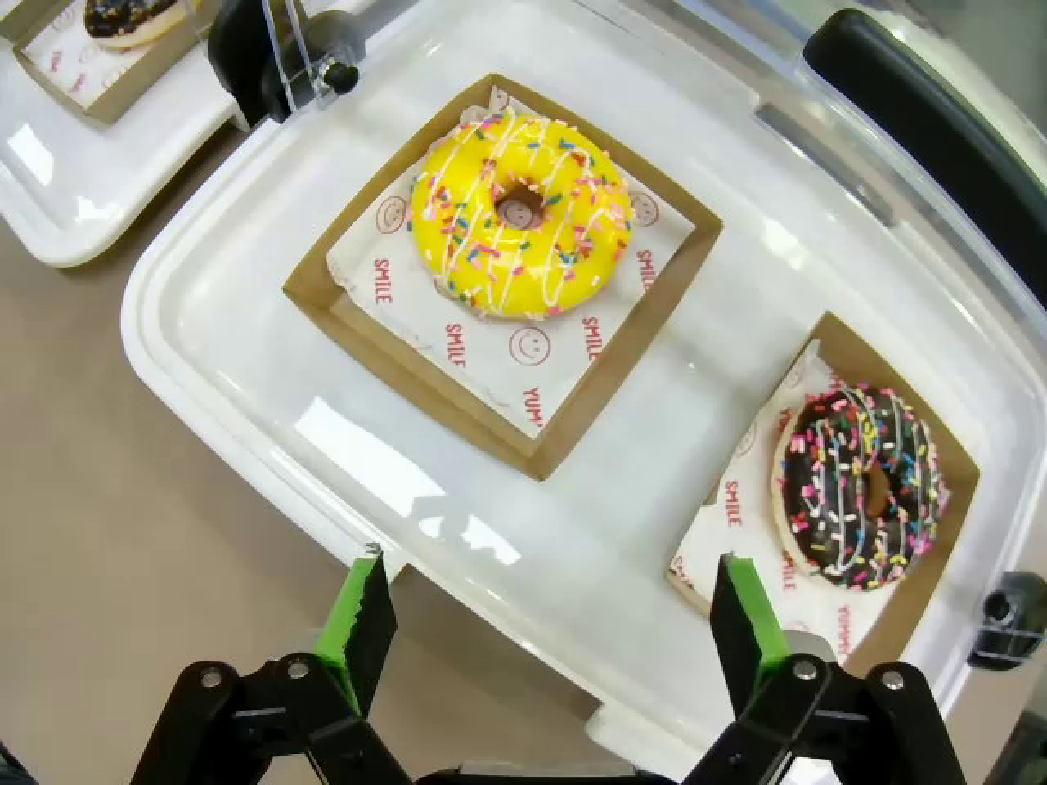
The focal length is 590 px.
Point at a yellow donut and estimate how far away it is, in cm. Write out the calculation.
Location: (535, 270)
Edge pixels: (424, 167), (616, 263)
Apparent size = √((616 − 424)² + (263 − 167)²) = 215 px
Physical size ≈ 9.0 cm
Depth = focal length × physical size / apparent size = 590 × 9.0 / 215 = 24.7 cm
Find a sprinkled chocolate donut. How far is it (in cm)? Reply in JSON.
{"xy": [856, 440], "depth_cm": 22.7}
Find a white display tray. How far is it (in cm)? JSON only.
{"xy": [558, 560], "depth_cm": 24.2}
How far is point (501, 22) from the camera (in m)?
0.285
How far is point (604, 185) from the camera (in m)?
0.235
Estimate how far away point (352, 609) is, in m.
0.114
